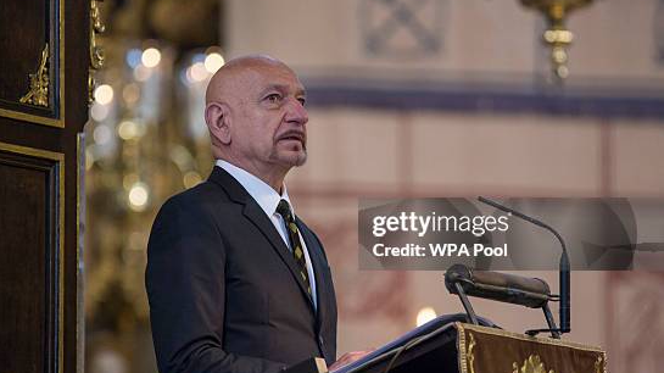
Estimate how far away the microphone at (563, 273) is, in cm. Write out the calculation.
Edges: (486, 197), (569, 332)
True size across the line of sight ~ 33.8 cm
Size in pixels = sqrt((569 - 486)**2 + (332 - 197)**2) = 158 px
Focal length ~ 3800 px
Distance = focal length * true size / size in pixels = 3800 * 33.8 / 158 = 812.9 cm
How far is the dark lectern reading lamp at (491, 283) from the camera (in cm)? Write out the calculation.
Edges: (443, 276), (551, 296)
True size across the line of sight ~ 22.2 cm
Size in pixels = sqrt((551 - 443)**2 + (296 - 276)**2) = 110 px
Distance = focal length * true size / size in pixels = 3800 * 22.2 / 110 = 766.9 cm
